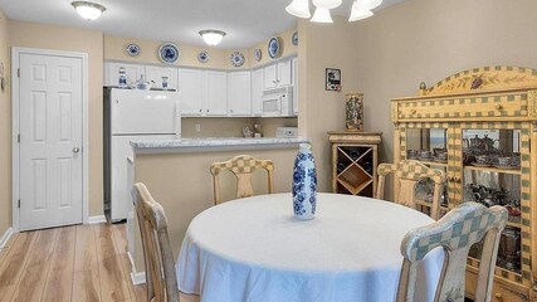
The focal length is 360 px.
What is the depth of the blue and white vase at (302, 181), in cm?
172.5
